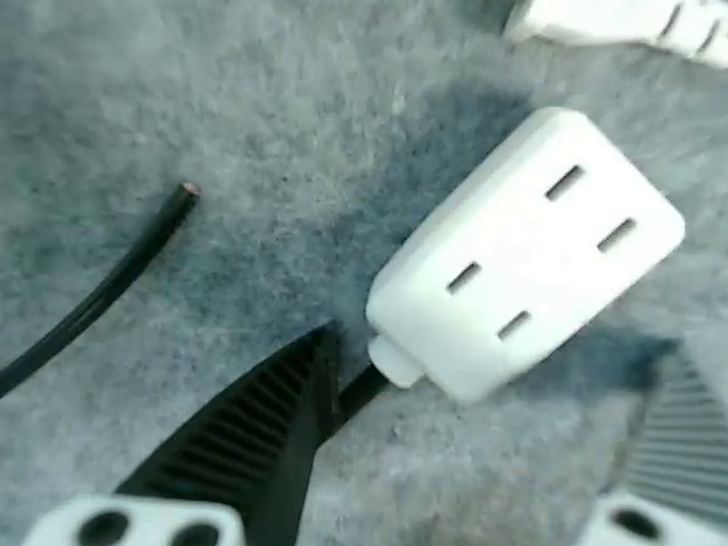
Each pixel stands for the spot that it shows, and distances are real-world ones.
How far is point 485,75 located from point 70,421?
0.14 metres

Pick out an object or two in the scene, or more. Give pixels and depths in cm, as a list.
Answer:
- nearby plug (616, 12): 10.1 cm
- white outlet block (530, 252): 10.2 cm

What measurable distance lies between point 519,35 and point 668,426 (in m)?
0.08

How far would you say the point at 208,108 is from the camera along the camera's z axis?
0.12m

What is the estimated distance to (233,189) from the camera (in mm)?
129

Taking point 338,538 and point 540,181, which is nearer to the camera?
point 540,181

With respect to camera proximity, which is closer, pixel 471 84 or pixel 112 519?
pixel 112 519

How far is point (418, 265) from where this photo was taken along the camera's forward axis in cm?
10.6

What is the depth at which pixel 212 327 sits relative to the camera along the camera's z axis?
14.1 cm

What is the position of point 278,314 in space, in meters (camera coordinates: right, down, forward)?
(-0.021, 0.010, 0.138)

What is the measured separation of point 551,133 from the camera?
96 millimetres

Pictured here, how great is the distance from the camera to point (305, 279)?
5.30 inches

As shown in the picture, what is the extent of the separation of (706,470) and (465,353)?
0.139 ft

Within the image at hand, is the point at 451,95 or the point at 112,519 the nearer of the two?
the point at 112,519

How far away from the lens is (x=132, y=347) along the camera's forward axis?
0.14 meters

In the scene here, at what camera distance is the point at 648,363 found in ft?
0.43

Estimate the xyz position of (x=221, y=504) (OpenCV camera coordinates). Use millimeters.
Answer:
(-21, 35, 85)

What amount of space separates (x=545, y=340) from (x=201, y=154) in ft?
0.28
